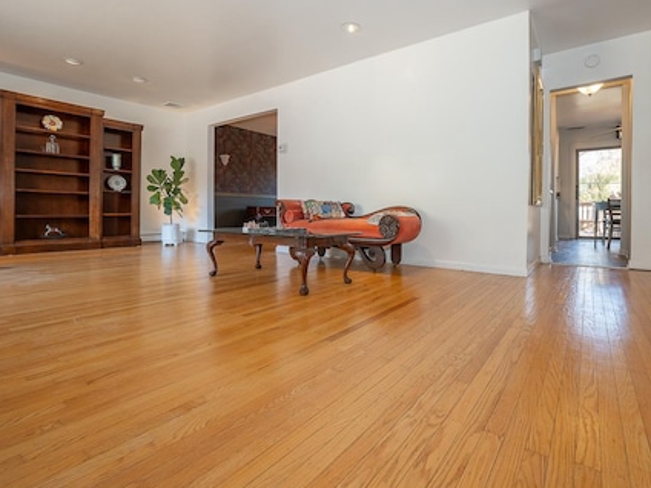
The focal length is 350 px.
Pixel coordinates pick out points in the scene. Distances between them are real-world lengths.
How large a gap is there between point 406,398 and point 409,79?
11.8 feet

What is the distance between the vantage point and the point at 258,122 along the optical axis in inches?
277

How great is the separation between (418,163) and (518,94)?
3.81 ft

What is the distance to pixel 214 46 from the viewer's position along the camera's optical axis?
3.92 m

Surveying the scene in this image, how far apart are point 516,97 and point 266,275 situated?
2.89 metres

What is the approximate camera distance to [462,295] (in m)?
2.41

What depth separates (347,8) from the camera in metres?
3.03

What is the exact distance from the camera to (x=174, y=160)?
20.7ft

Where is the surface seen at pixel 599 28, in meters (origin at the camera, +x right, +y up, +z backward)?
(2.81, 2.20, -3.14)

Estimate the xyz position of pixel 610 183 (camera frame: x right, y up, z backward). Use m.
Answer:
(7.02, 1.50, -7.81)

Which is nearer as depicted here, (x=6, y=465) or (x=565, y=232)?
(x=6, y=465)

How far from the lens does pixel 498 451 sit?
2.72 ft

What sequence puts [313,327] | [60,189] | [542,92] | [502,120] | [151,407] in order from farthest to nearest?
[60,189] → [542,92] → [502,120] → [313,327] → [151,407]

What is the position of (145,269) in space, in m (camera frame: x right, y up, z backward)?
(-1.78, -0.23, -3.70)

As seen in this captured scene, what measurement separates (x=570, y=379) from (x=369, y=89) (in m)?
3.77

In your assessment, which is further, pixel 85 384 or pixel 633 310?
pixel 633 310

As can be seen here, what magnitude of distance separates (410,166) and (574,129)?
6.37 m

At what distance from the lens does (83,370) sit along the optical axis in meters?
1.37

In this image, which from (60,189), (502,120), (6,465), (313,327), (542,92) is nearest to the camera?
(6,465)

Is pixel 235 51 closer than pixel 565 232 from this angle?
Yes

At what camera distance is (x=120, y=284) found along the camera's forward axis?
9.65 feet

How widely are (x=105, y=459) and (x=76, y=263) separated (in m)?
4.02

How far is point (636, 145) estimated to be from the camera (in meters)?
3.28
